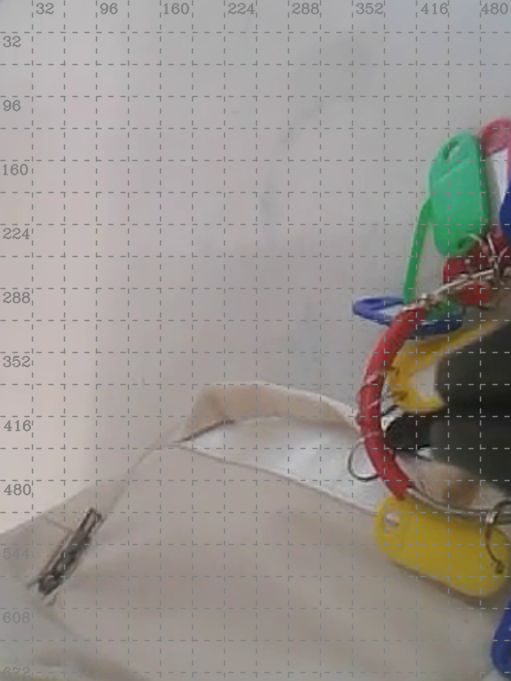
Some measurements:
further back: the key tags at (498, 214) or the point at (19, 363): The point at (19, 363)
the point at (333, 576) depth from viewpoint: 30.4 centimeters
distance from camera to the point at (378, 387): 31.0 centimeters
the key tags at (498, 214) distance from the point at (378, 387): 6.8 centimeters
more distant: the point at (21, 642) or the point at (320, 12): The point at (320, 12)
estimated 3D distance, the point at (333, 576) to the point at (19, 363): 39.9 centimeters
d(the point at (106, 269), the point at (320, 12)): 21.0 centimeters
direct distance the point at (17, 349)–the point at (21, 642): 44.8 centimeters
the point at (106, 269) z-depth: 55.2 centimeters
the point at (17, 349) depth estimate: 65.2 centimeters
